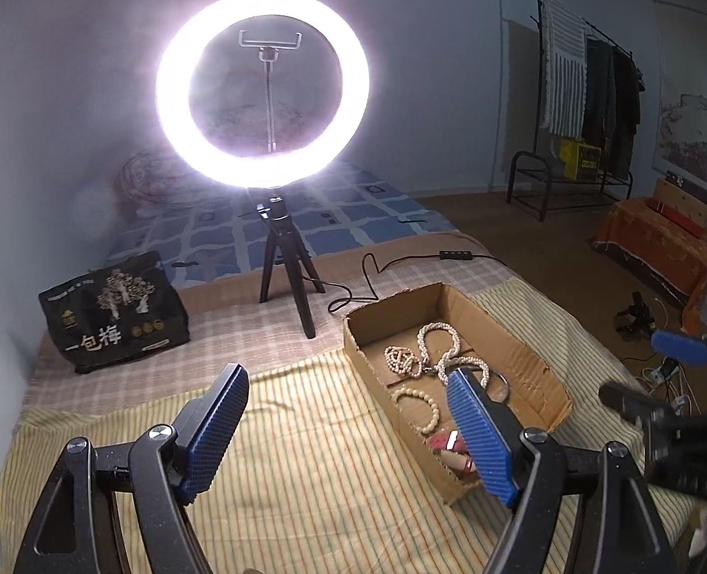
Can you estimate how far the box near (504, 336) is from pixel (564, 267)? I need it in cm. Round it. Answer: 118
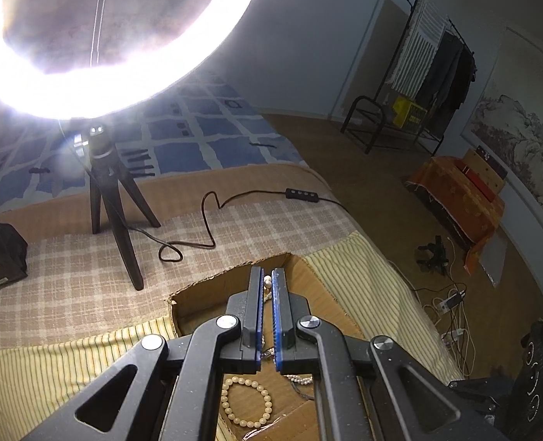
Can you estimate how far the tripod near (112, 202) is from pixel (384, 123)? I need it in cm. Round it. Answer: 174
